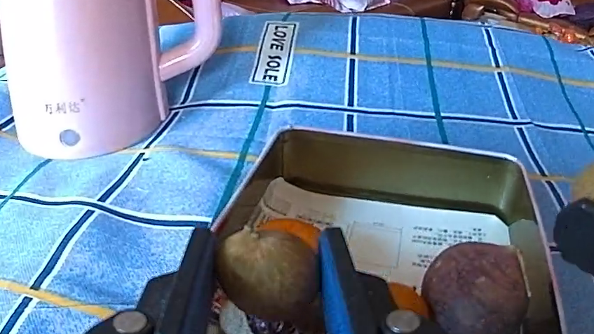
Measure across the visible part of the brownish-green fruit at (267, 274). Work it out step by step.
Real span ≈ 2.4 cm
Opposite edges: (264, 318), (271, 230)
Span in pixels = sqrt((271 - 264)^2 + (318 - 230)^2) = 88 px
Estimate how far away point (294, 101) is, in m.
0.377
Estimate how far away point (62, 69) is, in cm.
28.9
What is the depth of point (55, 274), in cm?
19.7
